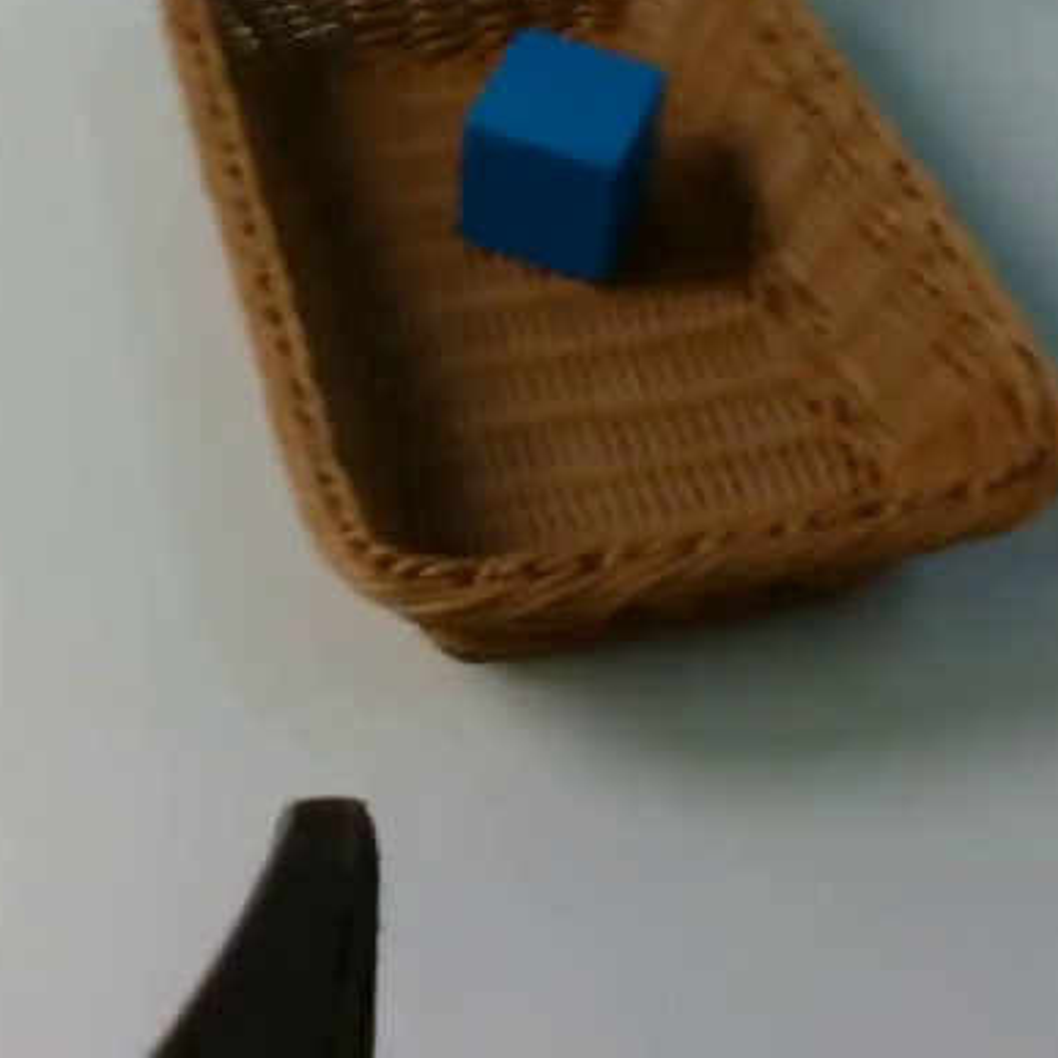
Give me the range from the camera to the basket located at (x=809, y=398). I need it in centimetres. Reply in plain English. The basket located at (x=809, y=398) is at a depth of 50.3 centimetres.
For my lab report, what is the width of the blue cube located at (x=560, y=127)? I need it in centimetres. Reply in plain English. In reality, the blue cube located at (x=560, y=127) is 6.0 centimetres wide.
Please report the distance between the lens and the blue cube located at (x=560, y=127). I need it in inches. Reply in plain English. The blue cube located at (x=560, y=127) has a depth from the camera of 19.9 inches.
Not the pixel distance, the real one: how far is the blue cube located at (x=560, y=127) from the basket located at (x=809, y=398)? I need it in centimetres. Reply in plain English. A straight line from the blue cube located at (x=560, y=127) to the basket located at (x=809, y=398) would be 11.0 centimetres long.
